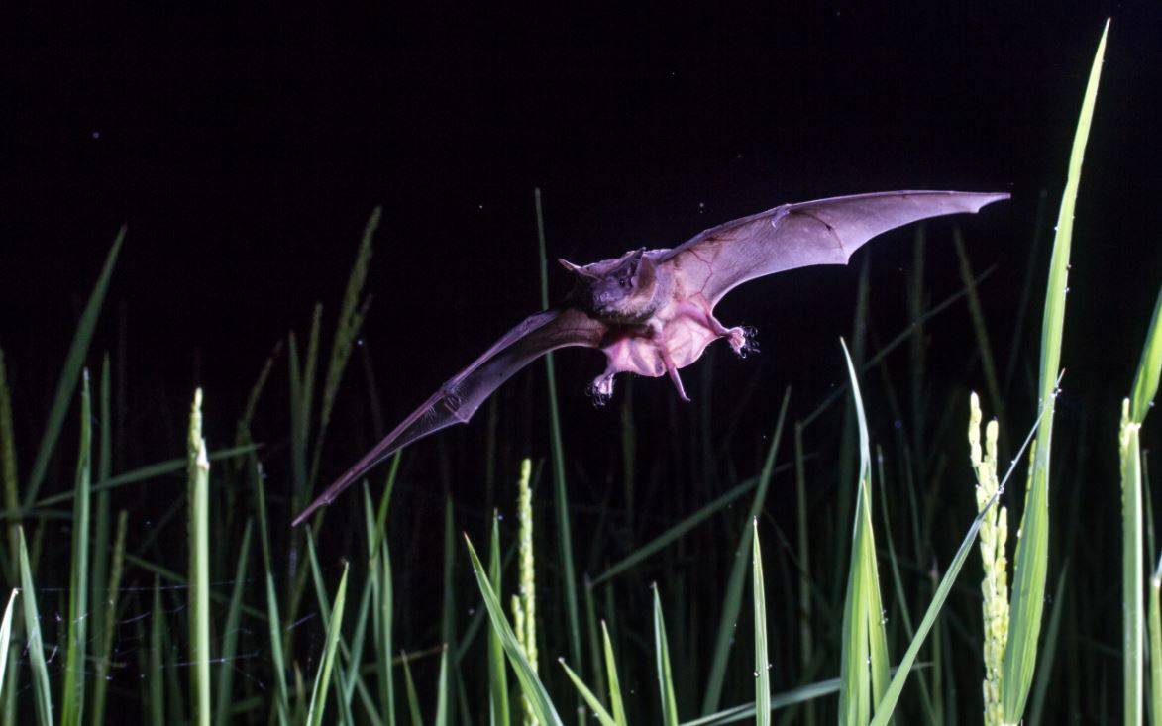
What's the end-to-end length of the bat at (666, 302)? (Unit: mm) Number only. 300
Depth reading at the bat at (666, 302)? (Unit: mm) Number only. 533
